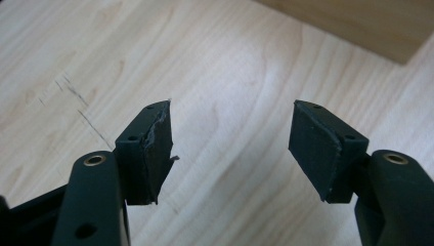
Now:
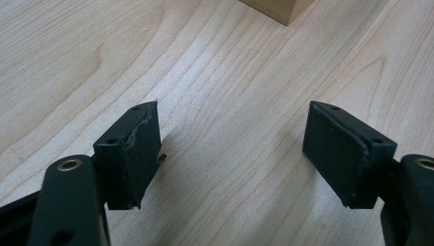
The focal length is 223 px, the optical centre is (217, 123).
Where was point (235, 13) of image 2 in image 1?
[341, 57]
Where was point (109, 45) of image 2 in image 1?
[222, 102]
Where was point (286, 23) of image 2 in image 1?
[404, 62]
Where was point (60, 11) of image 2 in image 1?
[176, 71]
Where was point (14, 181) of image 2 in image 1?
[174, 230]
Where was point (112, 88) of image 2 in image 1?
[233, 146]
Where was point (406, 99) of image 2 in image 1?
out of view
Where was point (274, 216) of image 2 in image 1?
out of view
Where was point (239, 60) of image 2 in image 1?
[352, 112]
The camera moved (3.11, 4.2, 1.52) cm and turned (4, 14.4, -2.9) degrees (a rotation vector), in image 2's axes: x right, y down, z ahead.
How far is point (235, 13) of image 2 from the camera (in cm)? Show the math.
In image 1: (341, 57)
Lens distortion: small
Corrected for the turn = (341, 57) rotated by (-4, -14.4, 2.9) degrees = (276, 83)
Parallax in y = 83 - 13 = 70 px
Pixels from centre = 83 - 123 = -40 px
Depth = (focal length * move down - pixels from centre * move ahead) / parallax = (223 * 4.2 - (-40) * 1.52) / 70 = (936.6 - (-60.8)) / 70 = 997.4 / 70 = 14.2 cm
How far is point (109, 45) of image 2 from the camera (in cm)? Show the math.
In image 1: (222, 102)
Lens distortion: small
Corrected for the turn = (222, 102) rotated by (-4, -14.4, 2.9) degrees = (166, 116)
Parallax in y = 116 - 45 = 71 px
Pixels from centre = 116 - 123 = -7 px
Depth = (focal length * move down - pixels from centre * move ahead) / parallax = (223 * 4.2 - (-7) * 1.52) / 71 = (936.6 - (-10.64)) / 71 = 947.24 / 71 = 13.3 cm
